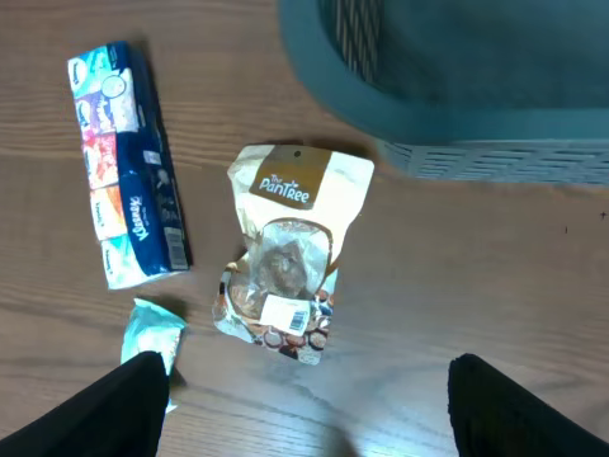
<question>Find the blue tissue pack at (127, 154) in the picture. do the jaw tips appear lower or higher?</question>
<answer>Lower</answer>
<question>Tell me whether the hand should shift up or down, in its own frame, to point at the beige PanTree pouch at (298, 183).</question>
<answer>Down</answer>
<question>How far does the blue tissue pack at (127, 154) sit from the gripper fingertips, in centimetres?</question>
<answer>Around 39.8 centimetres</answer>
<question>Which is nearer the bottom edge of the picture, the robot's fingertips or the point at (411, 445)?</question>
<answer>The point at (411, 445)</answer>
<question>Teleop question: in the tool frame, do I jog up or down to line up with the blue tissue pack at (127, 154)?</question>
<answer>Down</answer>
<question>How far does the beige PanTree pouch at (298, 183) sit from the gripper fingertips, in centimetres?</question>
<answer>Around 32.4 centimetres</answer>
